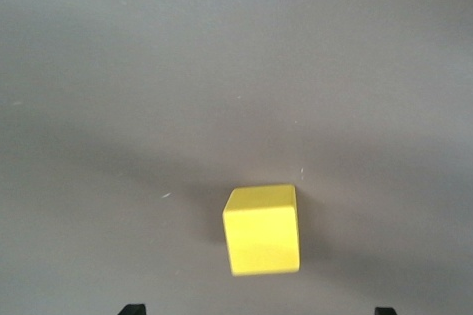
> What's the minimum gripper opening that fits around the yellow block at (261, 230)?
Probably around 5 centimetres.
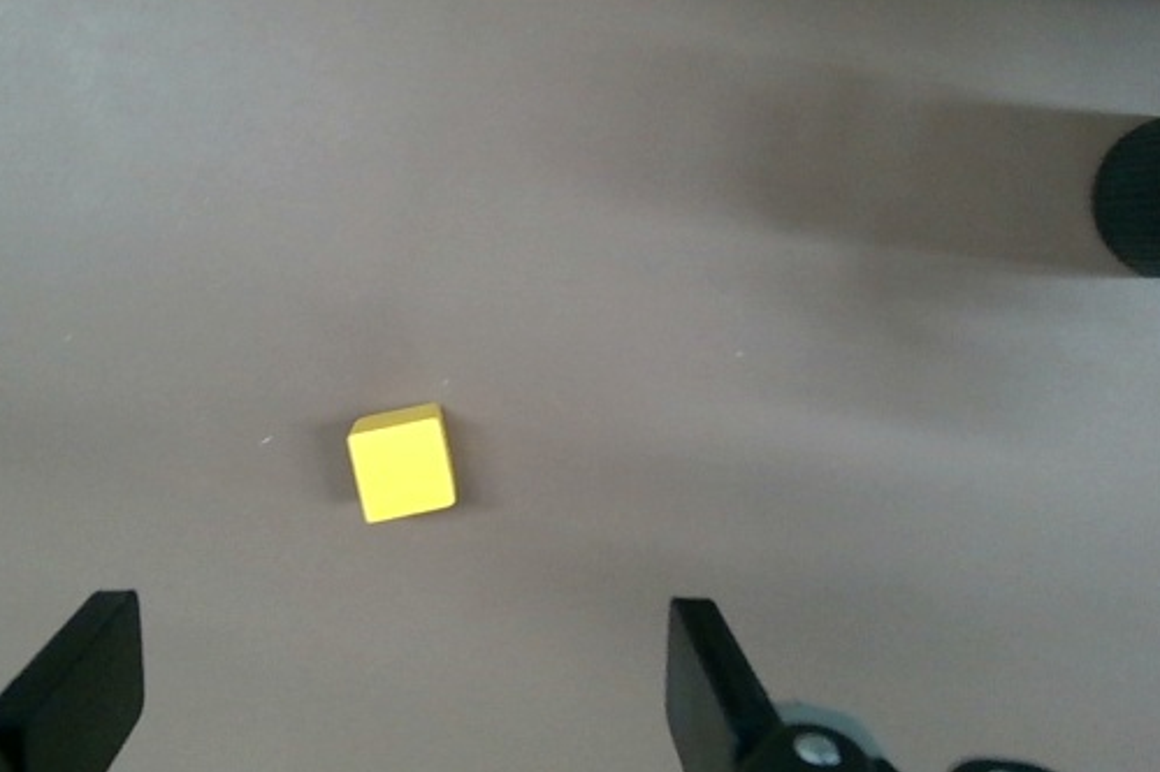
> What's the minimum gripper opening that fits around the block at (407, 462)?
Probably around 5 centimetres.
